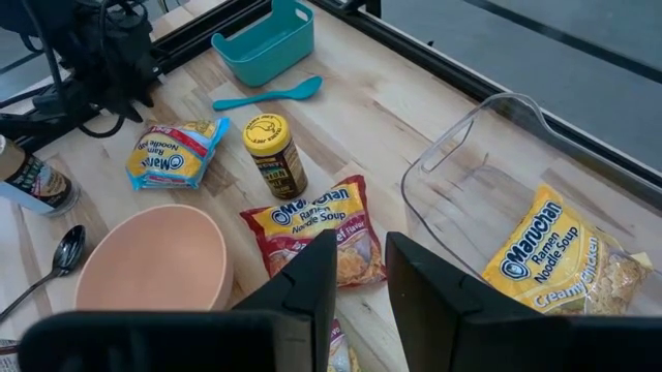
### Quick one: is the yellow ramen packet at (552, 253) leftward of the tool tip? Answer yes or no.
No

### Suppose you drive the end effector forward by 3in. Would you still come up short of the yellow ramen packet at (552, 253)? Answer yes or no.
Yes

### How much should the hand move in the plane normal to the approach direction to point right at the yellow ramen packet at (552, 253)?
7.2in to the right; 4.0in down

